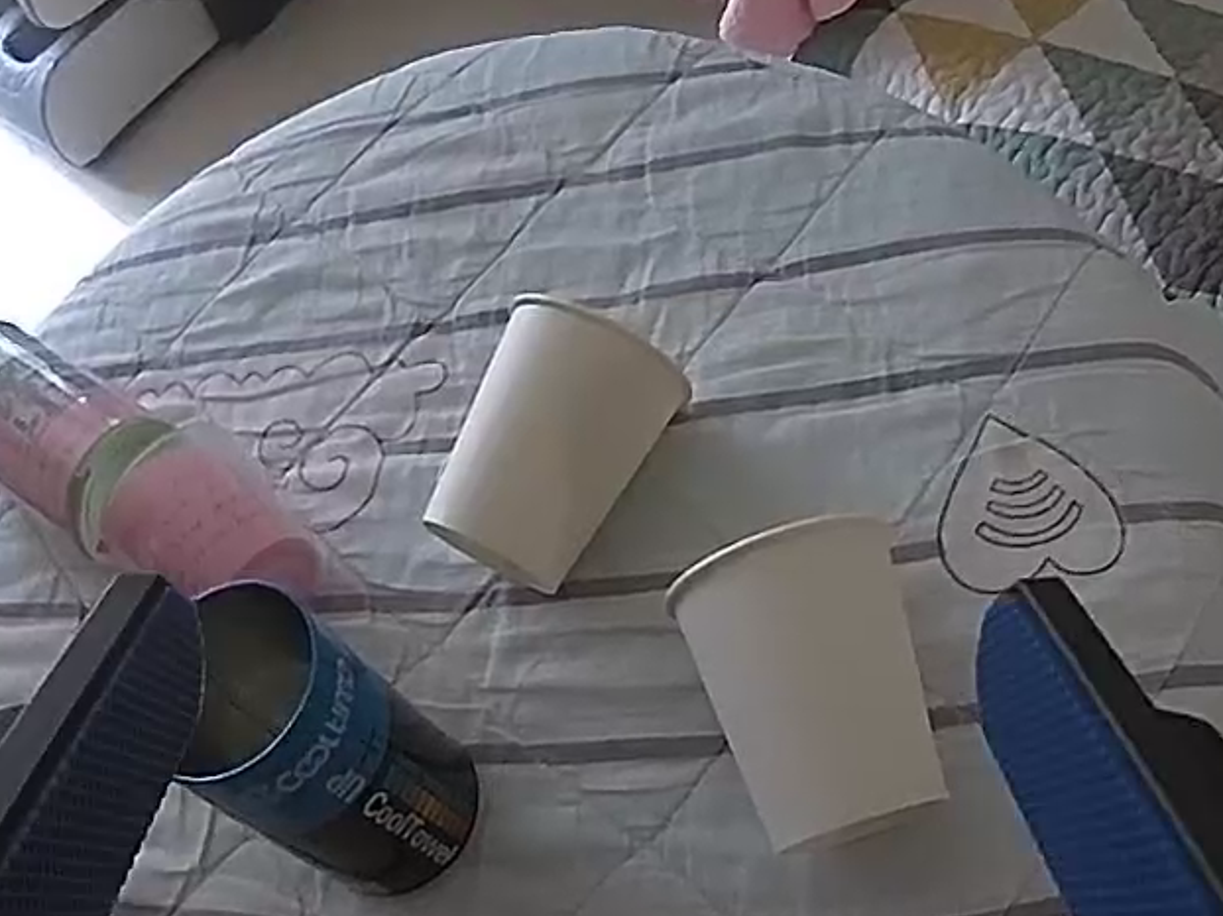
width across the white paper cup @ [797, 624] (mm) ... 60
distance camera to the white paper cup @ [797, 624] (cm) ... 33.3
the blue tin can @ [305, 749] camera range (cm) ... 30.6
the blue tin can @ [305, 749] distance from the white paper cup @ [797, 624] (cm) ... 14.2
